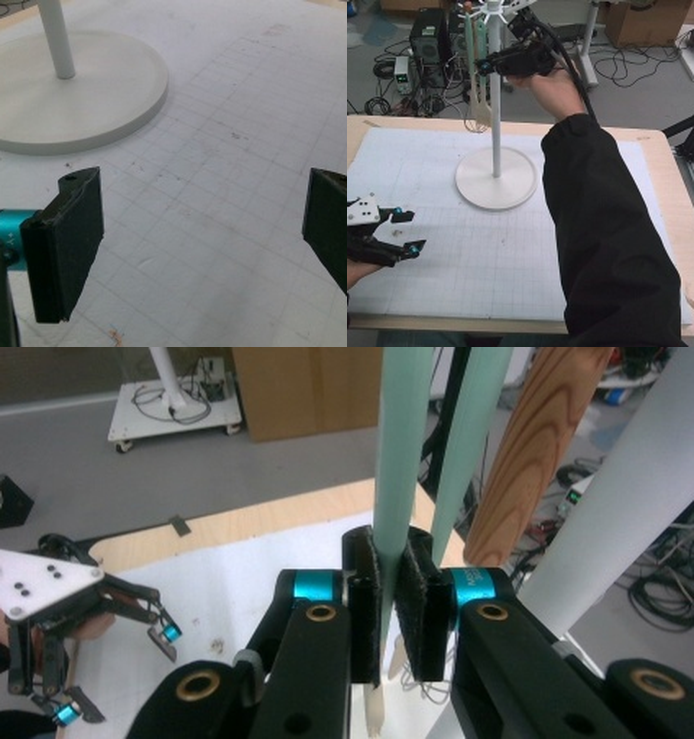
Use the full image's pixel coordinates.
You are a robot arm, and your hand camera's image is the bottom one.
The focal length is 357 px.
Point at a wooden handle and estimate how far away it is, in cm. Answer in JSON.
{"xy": [536, 453], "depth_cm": 11.6}
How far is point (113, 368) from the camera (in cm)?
213.2
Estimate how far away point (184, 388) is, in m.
2.09
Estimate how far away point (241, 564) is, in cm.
54.4
